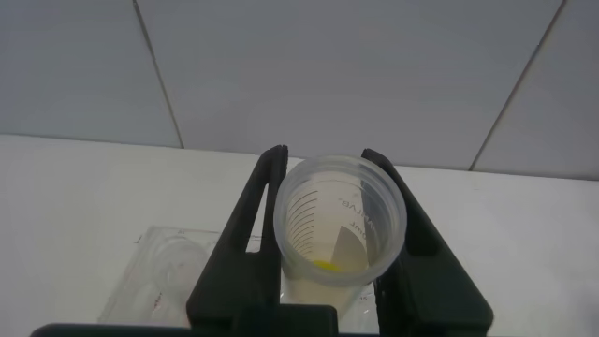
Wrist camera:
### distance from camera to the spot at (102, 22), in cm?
31.5 centimeters

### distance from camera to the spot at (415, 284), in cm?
7.0 centimeters

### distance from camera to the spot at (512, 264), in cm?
30.5 centimeters

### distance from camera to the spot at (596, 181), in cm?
39.1 centimeters

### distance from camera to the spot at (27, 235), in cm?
33.9 centimeters

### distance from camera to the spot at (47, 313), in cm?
27.7 centimeters

